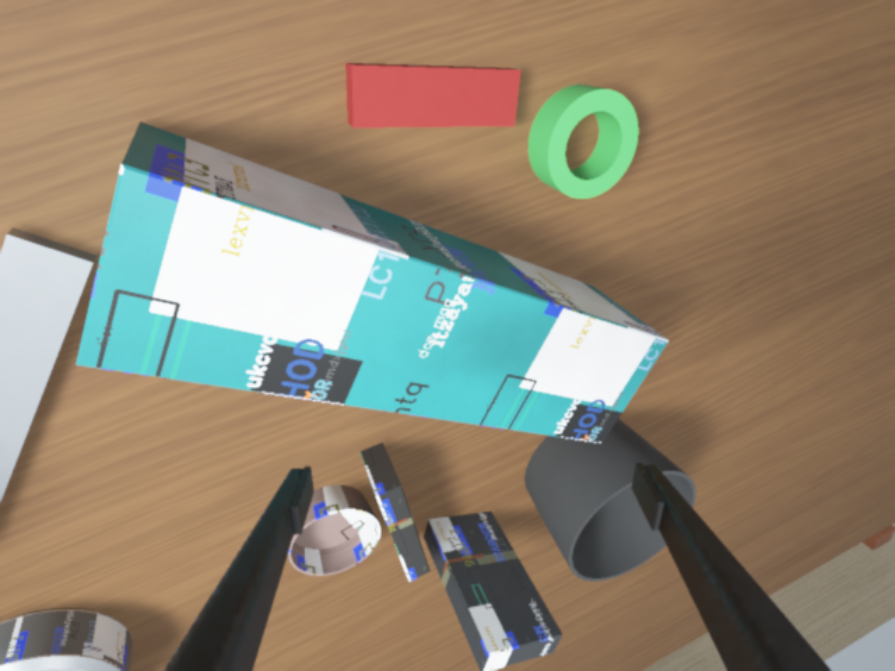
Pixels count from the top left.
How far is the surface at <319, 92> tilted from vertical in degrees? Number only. 90
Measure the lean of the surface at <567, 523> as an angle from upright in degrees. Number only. 4
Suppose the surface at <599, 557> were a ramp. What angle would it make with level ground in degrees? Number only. 86
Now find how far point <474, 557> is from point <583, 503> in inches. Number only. 3
